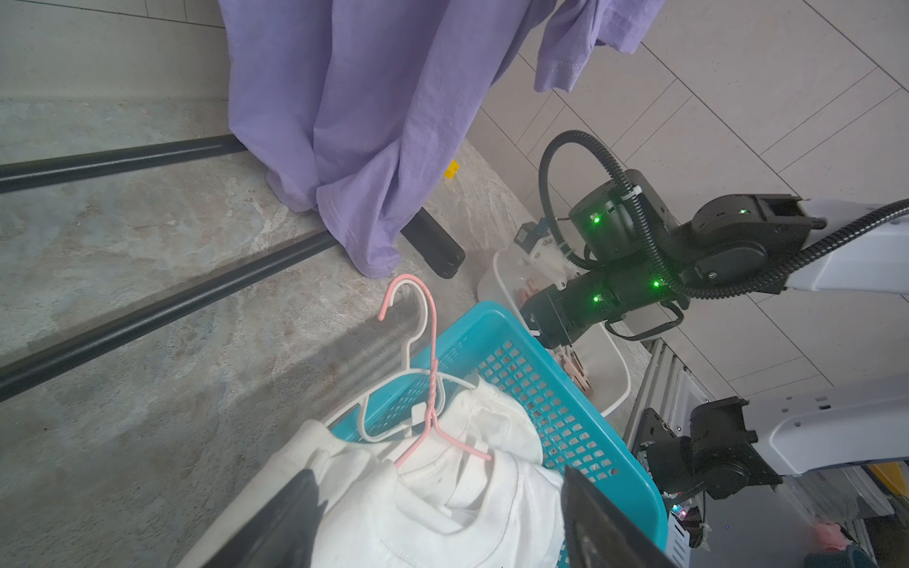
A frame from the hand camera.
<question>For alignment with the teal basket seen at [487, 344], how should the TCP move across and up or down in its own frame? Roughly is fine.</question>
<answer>Right by 2 in, down by 4 in.</answer>
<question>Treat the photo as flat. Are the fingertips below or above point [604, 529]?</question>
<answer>Above.</answer>
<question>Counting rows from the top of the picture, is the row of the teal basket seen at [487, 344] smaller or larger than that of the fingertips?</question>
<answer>Smaller.</answer>
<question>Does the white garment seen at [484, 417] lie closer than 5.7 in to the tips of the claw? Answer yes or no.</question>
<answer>no</answer>
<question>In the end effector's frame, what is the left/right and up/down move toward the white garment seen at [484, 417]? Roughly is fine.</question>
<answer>Right by 2 in, down by 6 in.</answer>
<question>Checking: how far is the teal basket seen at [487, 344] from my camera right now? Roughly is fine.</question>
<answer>About 14 in.</answer>
